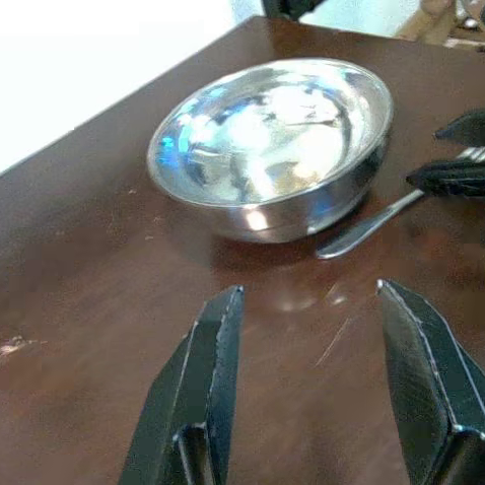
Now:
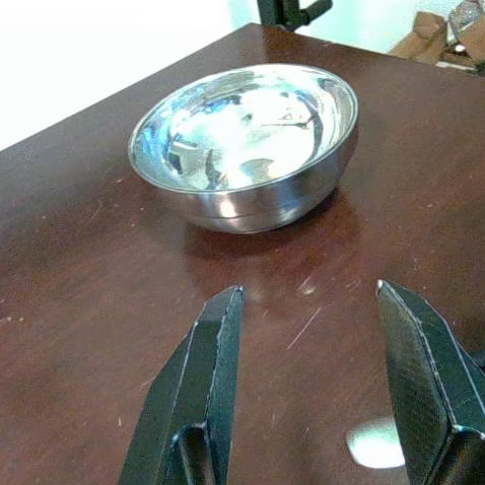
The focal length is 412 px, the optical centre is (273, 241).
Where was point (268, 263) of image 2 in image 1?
[296, 271]
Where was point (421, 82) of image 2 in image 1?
[441, 68]
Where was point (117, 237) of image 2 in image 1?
[135, 251]
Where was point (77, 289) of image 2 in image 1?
[99, 308]
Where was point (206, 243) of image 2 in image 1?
[229, 252]
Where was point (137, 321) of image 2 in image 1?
[164, 340]
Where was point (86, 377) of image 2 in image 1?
[116, 403]
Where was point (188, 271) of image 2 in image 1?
[212, 284]
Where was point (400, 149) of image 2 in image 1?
[426, 141]
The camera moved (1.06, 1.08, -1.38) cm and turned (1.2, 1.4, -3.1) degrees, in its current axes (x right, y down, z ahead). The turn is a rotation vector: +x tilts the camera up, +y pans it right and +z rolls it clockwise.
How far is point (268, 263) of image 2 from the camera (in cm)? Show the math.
Same point in image 1: (296, 271)
Lens distortion: small
Corrected for the turn = (296, 271) rotated by (-1.2, -1.4, 3.1) degrees = (284, 281)
Parallax in y = 281 - 263 = 18 px
Pixels from centre = 281 - 241 = 40 px
Depth = (focal length * move down - pixels from centre * move ahead) / parallax = (412 * 1.08 - 40 * (-1.38)) / 18 = (444.96 - (-55.2)) / 18 = 500.16 / 18 = 27.8 cm
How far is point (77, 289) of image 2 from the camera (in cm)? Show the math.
Same point in image 1: (99, 308)
Lens distortion: small
Corrected for the turn = (99, 308) rotated by (-1.2, -1.4, 3.1) degrees = (83, 308)
Parallax in y = 308 - 289 = 19 px
Pixels from centre = 308 - 241 = 67 px
Depth = (focal length * move down - pixels from centre * move ahead) / parallax = (412 * 1.08 - 67 * (-1.38)) / 19 = (444.96 - (-92.46)) / 19 = 537.42 / 19 = 28.3 cm
